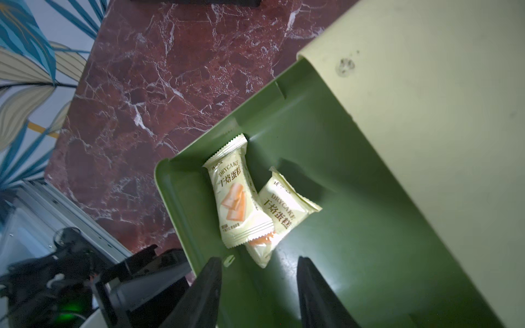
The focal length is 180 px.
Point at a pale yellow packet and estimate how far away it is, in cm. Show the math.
Location: (245, 222)
Edges: (221, 148), (250, 240)
Apparent span = sqrt((250 - 221)^2 + (240 - 148)^2) = 96 px
Real span ≈ 8.5 cm
Distance = focal length * real span / apparent span = 180 * 8.5 / 96 = 15.9 cm
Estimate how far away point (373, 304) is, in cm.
15.3
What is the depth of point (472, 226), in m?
0.082
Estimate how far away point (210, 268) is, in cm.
8.4
